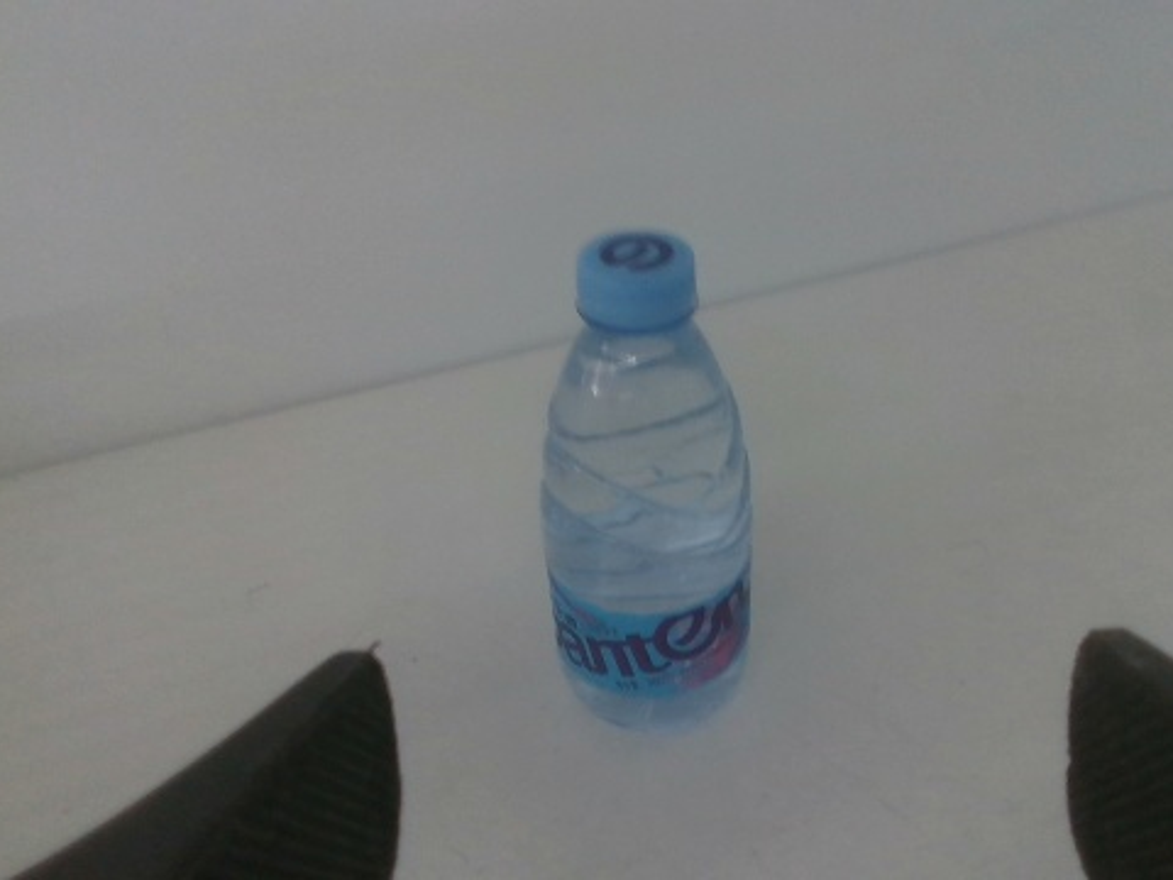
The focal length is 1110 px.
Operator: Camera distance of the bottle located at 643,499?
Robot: I'd estimate 31.2 cm.
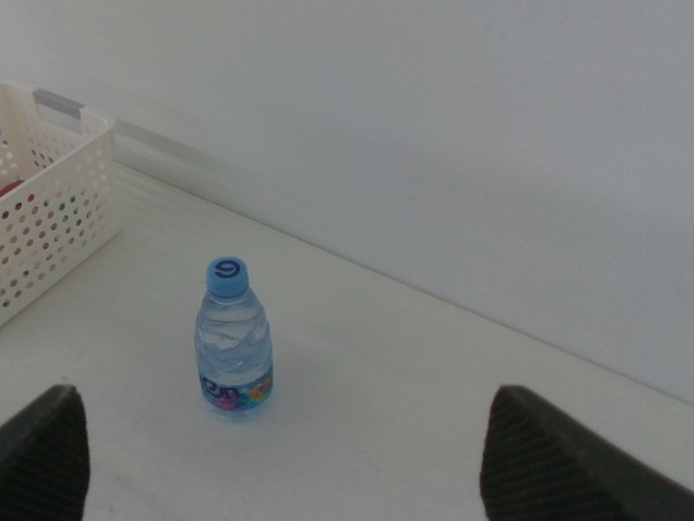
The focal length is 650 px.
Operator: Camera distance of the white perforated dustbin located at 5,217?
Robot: I'd estimate 60.8 cm.
